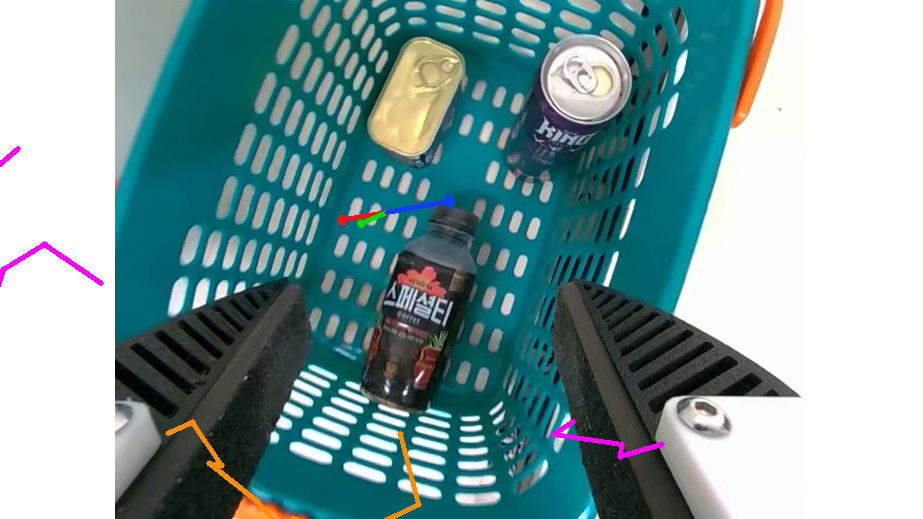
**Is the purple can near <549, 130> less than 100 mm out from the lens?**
No.

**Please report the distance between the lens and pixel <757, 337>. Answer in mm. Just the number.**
255

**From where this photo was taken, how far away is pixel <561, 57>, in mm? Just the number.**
249

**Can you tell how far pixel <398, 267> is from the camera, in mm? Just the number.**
330

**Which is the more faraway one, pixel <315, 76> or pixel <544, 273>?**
pixel <544, 273>

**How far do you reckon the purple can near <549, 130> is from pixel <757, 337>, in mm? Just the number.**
181

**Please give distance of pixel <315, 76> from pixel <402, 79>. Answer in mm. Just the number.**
79

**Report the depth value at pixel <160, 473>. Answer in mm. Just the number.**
61

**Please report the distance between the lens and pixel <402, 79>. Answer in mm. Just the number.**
354

